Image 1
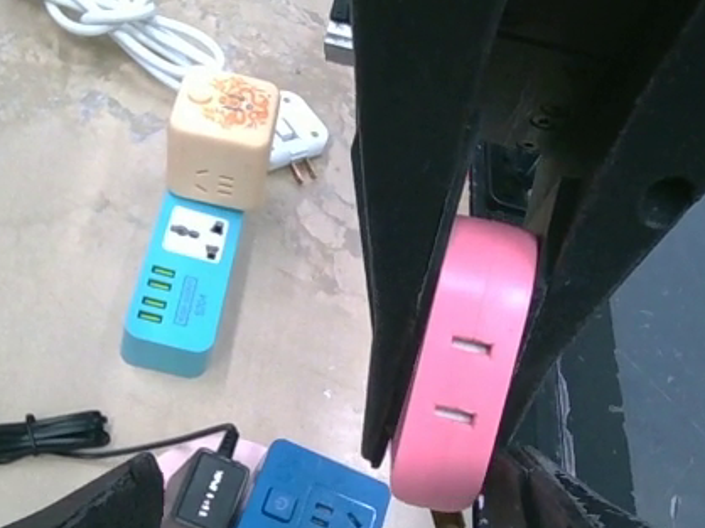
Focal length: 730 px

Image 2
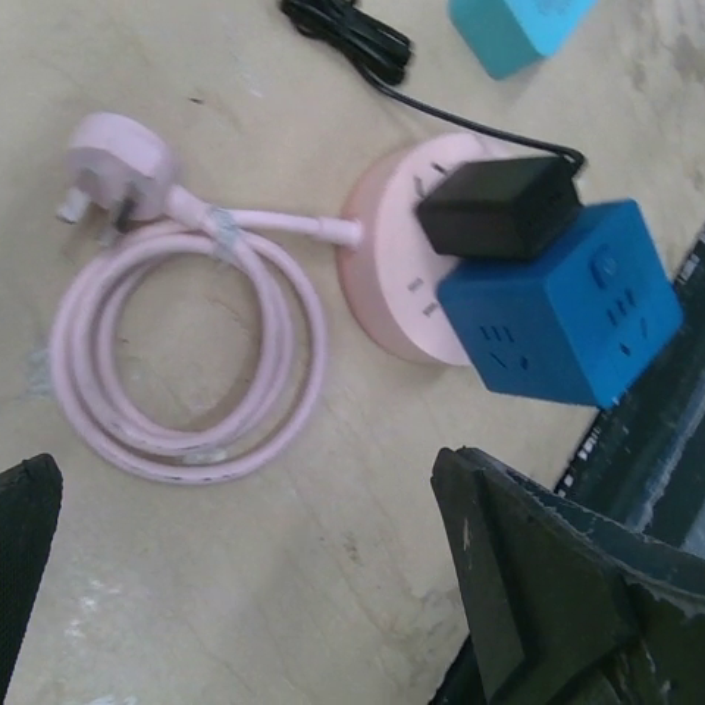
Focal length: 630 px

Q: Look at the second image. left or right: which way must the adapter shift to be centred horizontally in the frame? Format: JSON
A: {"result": "left"}
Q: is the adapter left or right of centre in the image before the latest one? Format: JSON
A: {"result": "left"}
